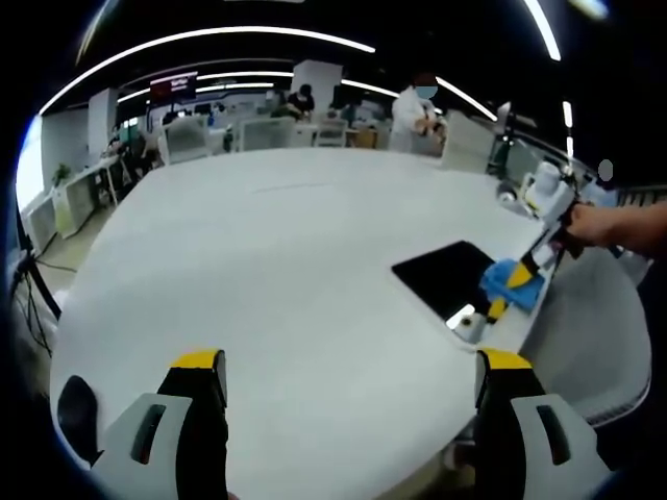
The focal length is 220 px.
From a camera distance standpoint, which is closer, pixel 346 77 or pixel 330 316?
pixel 330 316

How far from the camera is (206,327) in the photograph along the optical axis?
197 millimetres

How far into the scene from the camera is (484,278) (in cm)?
31.6

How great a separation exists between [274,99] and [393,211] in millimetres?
5030

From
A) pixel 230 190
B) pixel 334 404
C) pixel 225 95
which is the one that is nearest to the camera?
pixel 334 404

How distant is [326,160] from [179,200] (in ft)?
1.99

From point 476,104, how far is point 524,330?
6.01 m

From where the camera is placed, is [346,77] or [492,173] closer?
[492,173]

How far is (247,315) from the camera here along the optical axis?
223 mm

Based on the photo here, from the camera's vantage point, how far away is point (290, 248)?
33.5 centimetres

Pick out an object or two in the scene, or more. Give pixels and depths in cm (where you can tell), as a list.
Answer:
- cloth (507, 282): 28.8 cm
- mirror (443, 276)

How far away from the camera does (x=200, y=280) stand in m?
0.25

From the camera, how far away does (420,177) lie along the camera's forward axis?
863 mm

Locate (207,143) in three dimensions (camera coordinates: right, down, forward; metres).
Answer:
(-1.240, -0.986, 1.515)

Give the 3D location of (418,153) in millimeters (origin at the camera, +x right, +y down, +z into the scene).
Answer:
(573, -793, 1571)

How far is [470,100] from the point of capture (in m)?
3.81

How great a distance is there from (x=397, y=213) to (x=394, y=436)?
44.9 cm

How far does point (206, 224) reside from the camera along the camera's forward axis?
365 millimetres
